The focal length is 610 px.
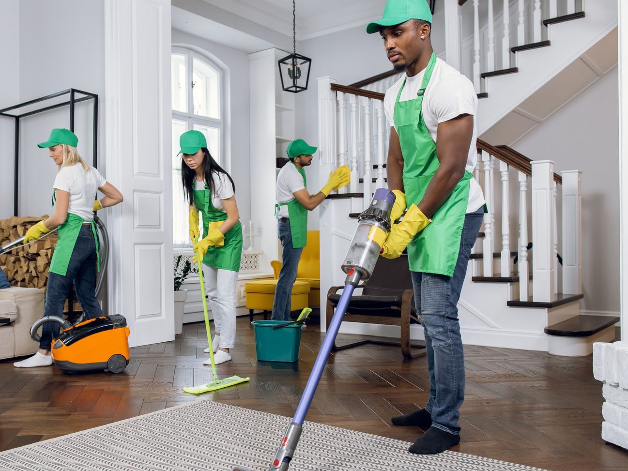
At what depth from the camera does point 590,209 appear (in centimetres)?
554

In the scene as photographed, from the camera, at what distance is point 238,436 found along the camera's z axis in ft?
6.93

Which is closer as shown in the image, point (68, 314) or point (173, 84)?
point (68, 314)

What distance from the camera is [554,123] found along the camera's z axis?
570 cm

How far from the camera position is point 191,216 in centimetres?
352

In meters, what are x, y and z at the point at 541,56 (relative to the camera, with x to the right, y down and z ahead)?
(1.80, -1.42, 5.12)

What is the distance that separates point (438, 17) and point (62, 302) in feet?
16.3

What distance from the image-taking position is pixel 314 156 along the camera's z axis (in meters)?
7.88

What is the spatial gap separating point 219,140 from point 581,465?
19.0ft

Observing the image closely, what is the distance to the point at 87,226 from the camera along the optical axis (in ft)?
11.7

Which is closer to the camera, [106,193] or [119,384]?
[119,384]

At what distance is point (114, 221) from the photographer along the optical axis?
13.4 ft

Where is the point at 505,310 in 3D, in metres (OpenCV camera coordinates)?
(1.29, 0.51, 4.28)

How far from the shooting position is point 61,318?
3.32m

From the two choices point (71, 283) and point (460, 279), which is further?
point (71, 283)

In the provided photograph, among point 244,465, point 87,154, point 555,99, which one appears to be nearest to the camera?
point 244,465

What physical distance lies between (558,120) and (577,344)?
8.19 ft

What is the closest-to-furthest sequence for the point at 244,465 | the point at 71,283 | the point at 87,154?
the point at 244,465 < the point at 71,283 < the point at 87,154

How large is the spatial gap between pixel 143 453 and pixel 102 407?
0.71m

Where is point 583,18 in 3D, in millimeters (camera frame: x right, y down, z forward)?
(2038, -1651, 4938)

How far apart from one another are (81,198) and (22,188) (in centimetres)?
163

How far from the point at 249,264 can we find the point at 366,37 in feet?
9.59

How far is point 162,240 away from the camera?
438cm
